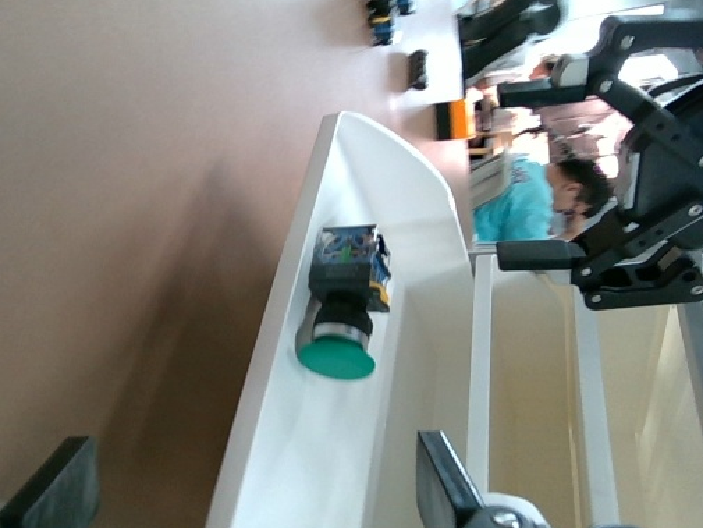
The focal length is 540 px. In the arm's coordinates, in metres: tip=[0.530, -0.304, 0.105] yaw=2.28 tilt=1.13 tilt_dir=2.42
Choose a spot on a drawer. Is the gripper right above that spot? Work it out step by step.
Drawer: pixel (290, 376)
Where the gripper would land: (12, 407)
Offset right in the image ≈ 0.097 m
Offset up in the image ≈ -0.001 m
Image right, in the arm's axes = (cos(yaw), sin(yaw)) = (cos(2.28), sin(2.28)) = (-0.651, 0.759)
Image up, in the arm's axes = (-sin(yaw), cos(yaw)) = (-0.759, -0.651)
Move = offset right × image right + offset up × image up = 0.097 × (-0.651, 0.759) + (-0.001) × (-0.759, -0.651) = (-0.062, 0.074) m
New position = tip + move = (0.530, -0.304) + (-0.062, 0.074) = (0.468, -0.230) m
Distance to move = √((-0.062)² + 0.074²) = 0.097 m
Lined up (within 0.02 m)? 0.097 ≥ 0.02, so no
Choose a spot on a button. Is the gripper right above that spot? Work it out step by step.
Button: pixel (343, 308)
Where the gripper would land: (12, 407)
Offset right in the image ≈ 0.109 m
Offset up in the image ≈ 0.032 m
Image right, in the arm's axes = (cos(yaw), sin(yaw)) = (cos(2.28), sin(2.28)) = (-0.651, 0.759)
Image up, in the arm's axes = (-sin(yaw), cos(yaw)) = (-0.759, -0.651)
Move = offset right × image right + offset up × image up = 0.109 × (-0.651, 0.759) + 0.032 × (-0.759, -0.651) = (-0.095, 0.062) m
New position = tip + move = (0.530, -0.304) + (-0.095, 0.062) = (0.435, -0.242) m
Distance to move = √((-0.095)² + 0.062²) = 0.113 m
Lined up (within 0.02 m)? 0.113 ≥ 0.02, so no
